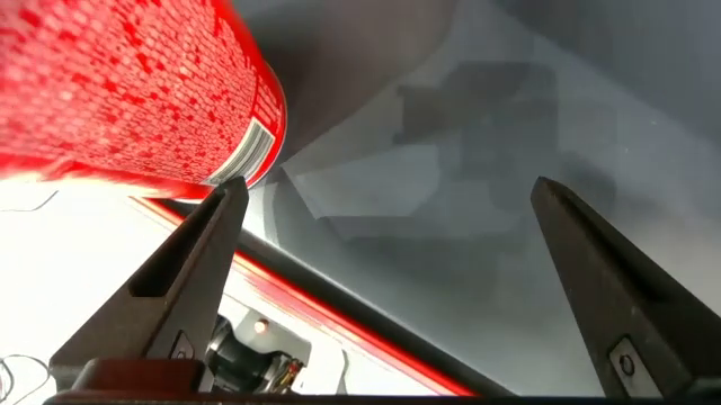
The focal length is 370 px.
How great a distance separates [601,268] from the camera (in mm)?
86

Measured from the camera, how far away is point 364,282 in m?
0.148

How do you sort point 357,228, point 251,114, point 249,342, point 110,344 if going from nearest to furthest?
1. point 110,344
2. point 251,114
3. point 357,228
4. point 249,342

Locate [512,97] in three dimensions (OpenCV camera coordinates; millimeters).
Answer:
(63, -43, 150)

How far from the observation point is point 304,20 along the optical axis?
0.482ft

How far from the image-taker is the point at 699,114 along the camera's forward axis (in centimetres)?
15.4

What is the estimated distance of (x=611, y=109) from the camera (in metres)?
0.152

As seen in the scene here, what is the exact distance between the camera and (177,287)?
0.079m

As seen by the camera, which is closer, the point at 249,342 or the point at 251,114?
the point at 251,114

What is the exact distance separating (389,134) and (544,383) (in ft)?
0.387

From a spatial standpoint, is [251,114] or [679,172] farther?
[679,172]

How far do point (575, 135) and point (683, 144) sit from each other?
48 millimetres

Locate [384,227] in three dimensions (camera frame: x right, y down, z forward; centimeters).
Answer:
(1.1, 1.0, 14.6)

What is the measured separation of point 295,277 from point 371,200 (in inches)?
1.74

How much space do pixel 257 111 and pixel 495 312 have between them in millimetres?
117

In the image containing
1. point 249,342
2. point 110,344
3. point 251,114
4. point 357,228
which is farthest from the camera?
point 249,342

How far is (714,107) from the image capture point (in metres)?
0.155

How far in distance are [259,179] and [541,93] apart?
0.120 meters

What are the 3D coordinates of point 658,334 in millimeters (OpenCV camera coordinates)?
(56, 25, 68)

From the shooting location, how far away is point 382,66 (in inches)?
5.80

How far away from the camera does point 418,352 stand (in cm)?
15.2

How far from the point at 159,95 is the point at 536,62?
0.471ft

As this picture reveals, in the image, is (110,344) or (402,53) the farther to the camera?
(402,53)
